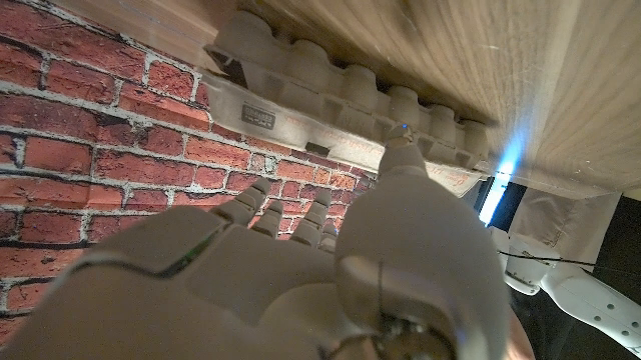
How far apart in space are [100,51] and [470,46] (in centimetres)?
61.8

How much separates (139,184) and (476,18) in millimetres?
672

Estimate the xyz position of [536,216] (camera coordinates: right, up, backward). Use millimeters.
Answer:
(1019, -128, -1071)

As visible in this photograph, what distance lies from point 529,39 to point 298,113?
0.13m

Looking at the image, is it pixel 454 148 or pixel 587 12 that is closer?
pixel 587 12

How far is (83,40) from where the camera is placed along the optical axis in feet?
1.35

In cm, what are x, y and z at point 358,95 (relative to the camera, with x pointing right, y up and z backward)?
(2.7, 7.0, -18.1)

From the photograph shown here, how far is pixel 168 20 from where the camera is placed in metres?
0.25

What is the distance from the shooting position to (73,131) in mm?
445

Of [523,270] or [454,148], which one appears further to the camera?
[523,270]

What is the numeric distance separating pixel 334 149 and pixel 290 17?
92 mm

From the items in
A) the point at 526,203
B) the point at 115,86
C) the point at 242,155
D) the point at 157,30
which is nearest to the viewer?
the point at 157,30

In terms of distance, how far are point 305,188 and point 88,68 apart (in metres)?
0.66

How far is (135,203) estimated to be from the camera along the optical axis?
1.766 feet

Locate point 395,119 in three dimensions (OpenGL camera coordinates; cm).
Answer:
(6.1, 5.5, -19.4)

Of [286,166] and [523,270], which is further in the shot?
[286,166]

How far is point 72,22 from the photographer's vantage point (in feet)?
1.30

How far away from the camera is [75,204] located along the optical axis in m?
0.47

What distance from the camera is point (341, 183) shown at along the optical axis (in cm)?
109.8

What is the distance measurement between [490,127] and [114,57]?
25.78 inches

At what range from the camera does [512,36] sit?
10.3cm

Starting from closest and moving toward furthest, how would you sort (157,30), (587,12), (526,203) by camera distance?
(587,12), (157,30), (526,203)

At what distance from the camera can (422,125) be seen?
21.3 cm
